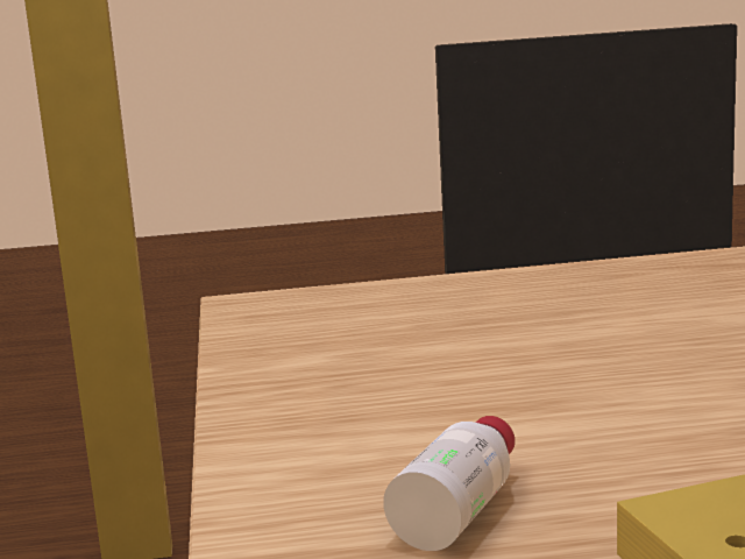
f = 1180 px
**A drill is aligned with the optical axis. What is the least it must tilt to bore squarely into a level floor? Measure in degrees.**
74

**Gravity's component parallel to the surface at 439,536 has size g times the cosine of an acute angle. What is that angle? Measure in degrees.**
0

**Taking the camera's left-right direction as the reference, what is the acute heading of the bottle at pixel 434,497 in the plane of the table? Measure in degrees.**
63

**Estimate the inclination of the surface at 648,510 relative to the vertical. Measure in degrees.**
90

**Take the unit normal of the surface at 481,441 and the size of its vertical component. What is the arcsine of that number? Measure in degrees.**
57

